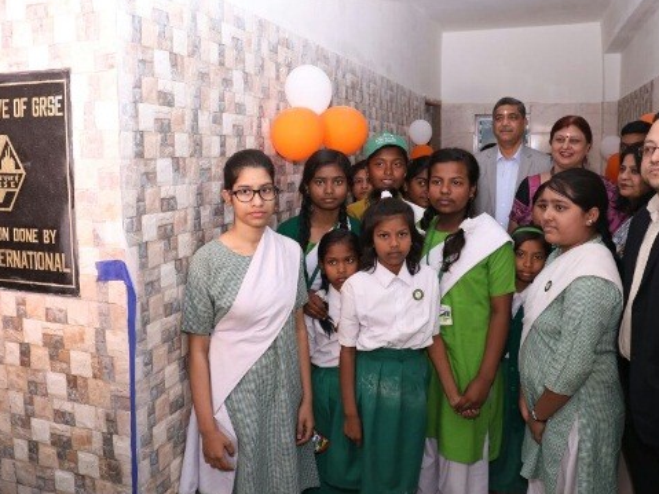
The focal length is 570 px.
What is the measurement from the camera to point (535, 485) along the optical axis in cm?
208

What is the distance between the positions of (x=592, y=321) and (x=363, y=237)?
0.80 metres

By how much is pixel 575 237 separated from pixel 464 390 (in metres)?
0.69

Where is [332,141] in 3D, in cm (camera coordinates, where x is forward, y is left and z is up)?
(253, -1, 47)

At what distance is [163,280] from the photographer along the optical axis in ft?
5.97

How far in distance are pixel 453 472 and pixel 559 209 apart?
1.08m

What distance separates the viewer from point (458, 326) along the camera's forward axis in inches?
83.4

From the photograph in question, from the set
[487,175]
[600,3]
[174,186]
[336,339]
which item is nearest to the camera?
[174,186]

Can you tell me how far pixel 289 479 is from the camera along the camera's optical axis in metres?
1.95

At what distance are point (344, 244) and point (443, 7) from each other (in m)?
4.51

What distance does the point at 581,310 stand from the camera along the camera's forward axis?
1771 mm

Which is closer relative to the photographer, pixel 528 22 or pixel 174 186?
pixel 174 186

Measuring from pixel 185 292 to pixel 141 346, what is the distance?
24 centimetres

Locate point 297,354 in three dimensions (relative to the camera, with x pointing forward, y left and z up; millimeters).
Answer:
(2053, 114, -384)

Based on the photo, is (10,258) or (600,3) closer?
(10,258)

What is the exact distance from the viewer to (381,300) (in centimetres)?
202

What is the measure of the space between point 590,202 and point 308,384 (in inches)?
45.8

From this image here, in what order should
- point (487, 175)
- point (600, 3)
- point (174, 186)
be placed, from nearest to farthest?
point (174, 186)
point (487, 175)
point (600, 3)

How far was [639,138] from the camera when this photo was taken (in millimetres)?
2875

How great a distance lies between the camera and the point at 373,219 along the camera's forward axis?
2.04 meters

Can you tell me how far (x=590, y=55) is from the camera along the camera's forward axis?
668 cm

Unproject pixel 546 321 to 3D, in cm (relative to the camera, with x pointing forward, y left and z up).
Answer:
(189, -72, -24)

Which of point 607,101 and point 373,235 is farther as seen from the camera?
point 607,101
